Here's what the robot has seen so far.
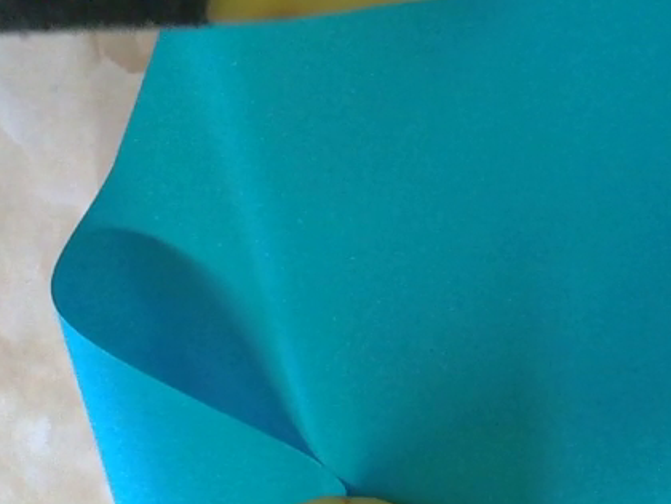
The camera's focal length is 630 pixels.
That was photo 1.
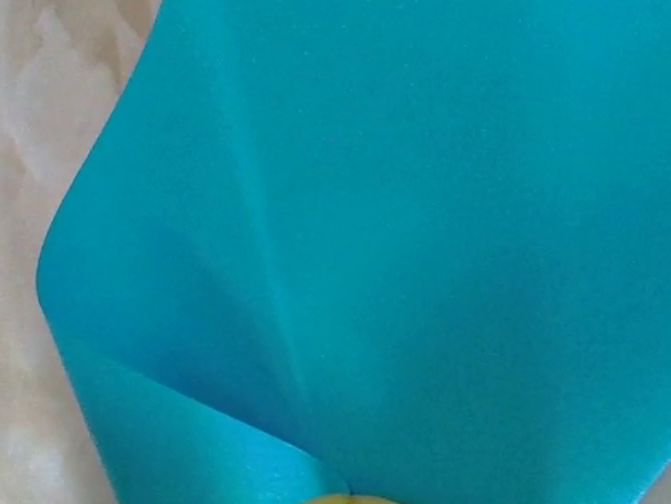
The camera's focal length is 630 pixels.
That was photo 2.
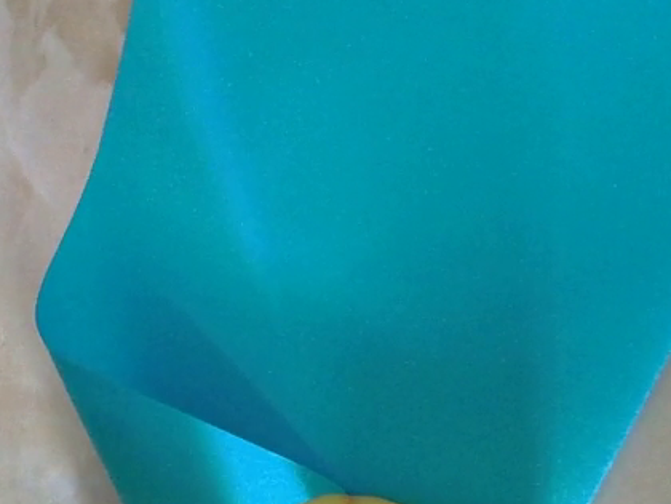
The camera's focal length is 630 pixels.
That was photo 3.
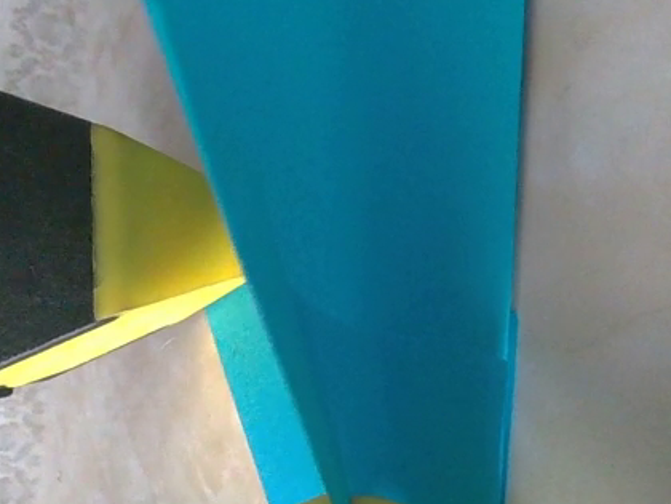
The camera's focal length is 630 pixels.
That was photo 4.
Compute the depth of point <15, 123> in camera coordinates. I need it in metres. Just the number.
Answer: 0.112
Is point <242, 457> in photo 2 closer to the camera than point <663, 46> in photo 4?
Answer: no
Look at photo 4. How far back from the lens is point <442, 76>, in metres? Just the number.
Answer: 0.089
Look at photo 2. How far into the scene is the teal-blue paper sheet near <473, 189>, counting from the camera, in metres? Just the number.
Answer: 0.078
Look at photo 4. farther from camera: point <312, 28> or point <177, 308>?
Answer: point <177, 308>
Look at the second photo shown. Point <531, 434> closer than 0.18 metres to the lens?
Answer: yes
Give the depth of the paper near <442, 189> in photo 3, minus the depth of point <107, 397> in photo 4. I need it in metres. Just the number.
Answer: -0.135
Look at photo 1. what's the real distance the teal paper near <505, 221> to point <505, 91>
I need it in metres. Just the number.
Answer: 0.015
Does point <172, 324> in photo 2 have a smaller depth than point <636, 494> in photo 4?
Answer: no
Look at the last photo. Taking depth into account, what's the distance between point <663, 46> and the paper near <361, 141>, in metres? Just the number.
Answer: 0.039
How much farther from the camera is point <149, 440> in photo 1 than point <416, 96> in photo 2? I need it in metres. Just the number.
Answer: 0.026
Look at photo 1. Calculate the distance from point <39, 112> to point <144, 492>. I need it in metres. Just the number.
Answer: 0.073
